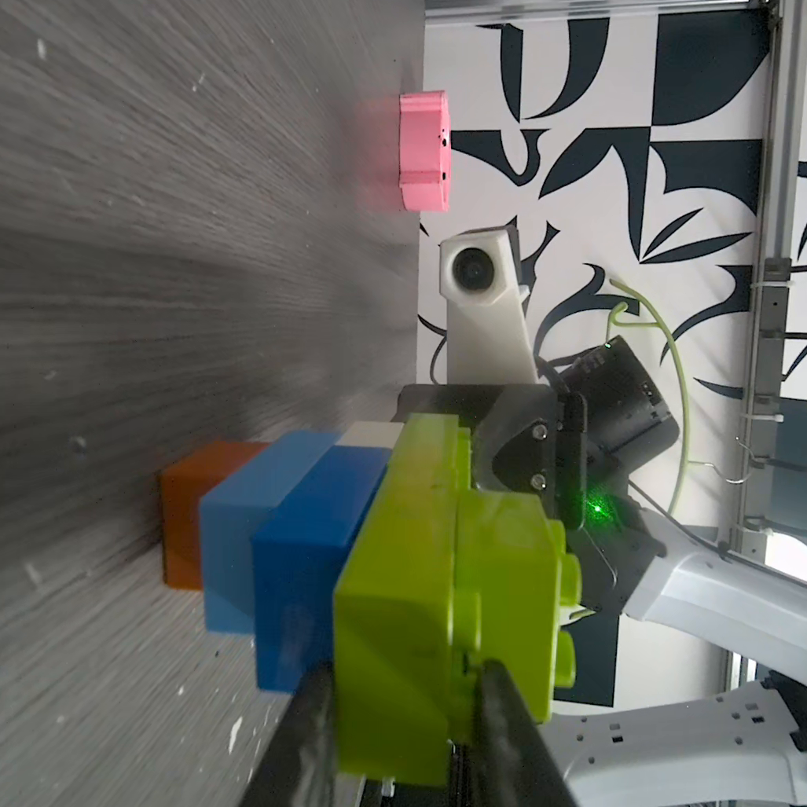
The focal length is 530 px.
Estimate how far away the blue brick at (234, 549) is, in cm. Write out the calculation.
Actual span ≈ 5.2 cm
Opposite edges: (205, 618), (282, 437)
Span in pixels = √((282 - 205)² + (618 - 437)²) = 197 px
Depth = focal length × actual span / span in pixels = 530 × 5.2 / 197 = 14.0 cm
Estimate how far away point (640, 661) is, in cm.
72.3
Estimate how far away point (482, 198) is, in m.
0.711
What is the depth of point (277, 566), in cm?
10.7
